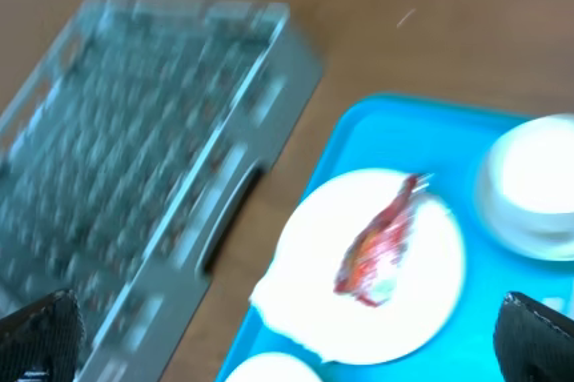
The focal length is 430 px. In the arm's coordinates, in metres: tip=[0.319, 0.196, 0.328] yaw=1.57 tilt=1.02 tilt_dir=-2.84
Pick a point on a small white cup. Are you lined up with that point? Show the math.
Small white cup: at (554, 179)
Going straight down, the gripper lands at: (461, 378)
Gap right in the image ~ 0.098 m
Gap up in the image ~ 0.125 m
Image right, in the arm's axes = (cos(yaw), sin(yaw)) = (cos(1.57), sin(1.57)) = (0.001, 1.000)
Image up, in the arm's axes = (-sin(yaw), cos(yaw)) = (-1.000, 0.001)
Move = gap right * image right + gap up * image up = 0.098 * (0.001, 1.000) + 0.125 * (-1.000, 0.001) = (-0.125, 0.098) m
Target = tip + move = (0.319, 0.196) + (-0.125, 0.098) = (0.194, 0.294) m
Distance to move = sqrt((-0.125)**2 + 0.098**2) = 0.159 m
Lined up (within 0.02 m)? 0.159 >= 0.02, so no
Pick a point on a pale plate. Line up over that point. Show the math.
Pale plate: at (357, 334)
Going straight down, the gripper lands at: (461, 378)
Gap right in the image ~ -0.084 m
Gap up in the image ~ 0.037 m
Image right, in the arm's axes = (cos(yaw), sin(yaw)) = (cos(1.57), sin(1.57)) = (0.001, 1.000)
Image up, in the arm's axes = (-sin(yaw), cos(yaw)) = (-1.000, 0.001)
Move = gap right * image right + gap up * image up = -0.084 * (0.001, 1.000) + 0.037 * (-1.000, 0.001) = (-0.037, -0.084) m
Target = tip + move = (0.319, 0.196) + (-0.037, -0.084) = (0.282, 0.112) m
Distance to move = sqrt((-0.037)**2 + (-0.084)**2) = 0.092 m
Lined up before moving (within 0.02 m)? 0.092 >= 0.02, so no
